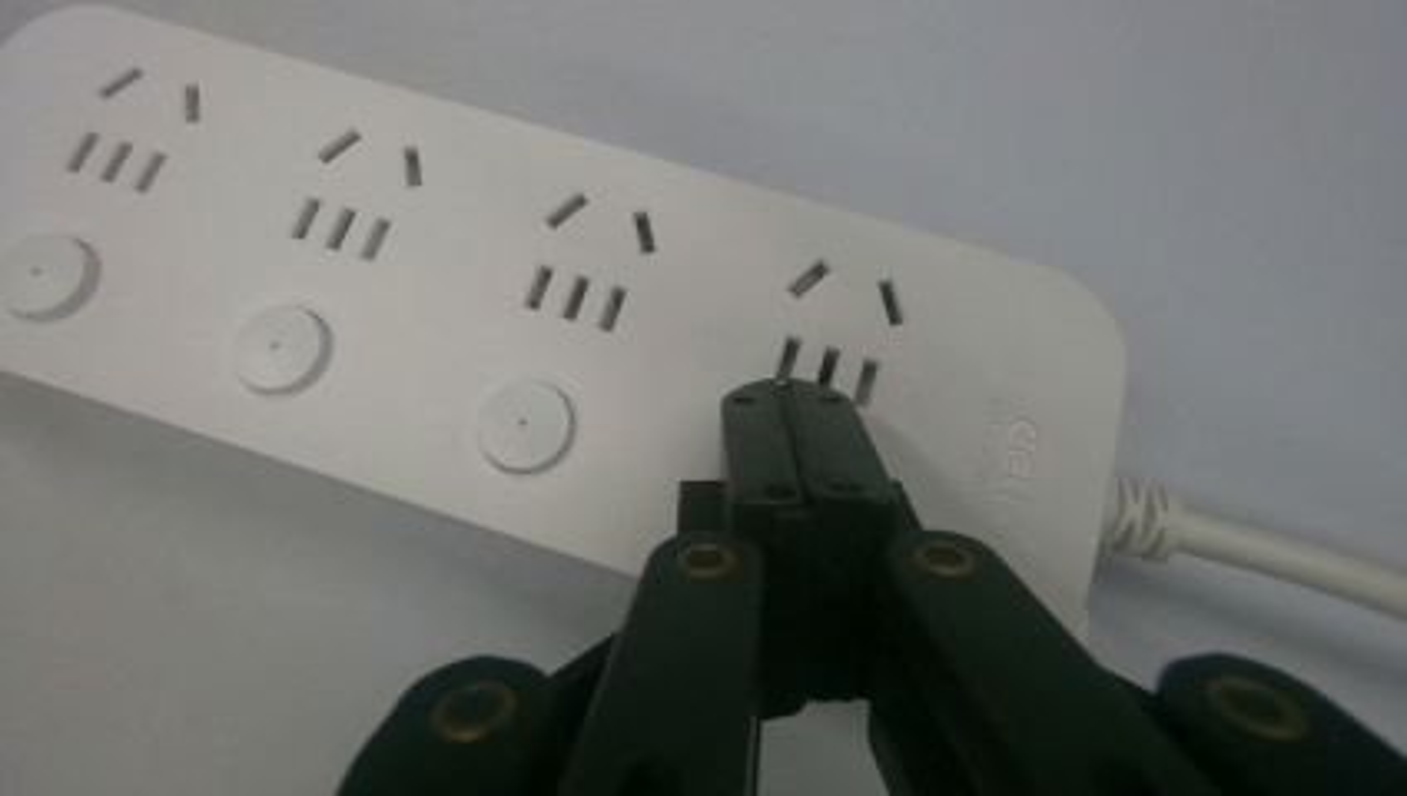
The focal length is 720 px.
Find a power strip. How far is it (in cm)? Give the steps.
Pixel: (426, 296)
Edge pixels: (488, 526), (593, 145)
Apparent span = sqrt((593 - 488)^2 + (526 - 145)^2) = 395 px
Physical span ≈ 6.5 cm
Depth = focal length * physical span / apparent span = 720 * 6.5 / 395 = 11.8 cm
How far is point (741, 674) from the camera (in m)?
0.055
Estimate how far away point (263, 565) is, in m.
0.136
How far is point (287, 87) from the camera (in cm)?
12.6
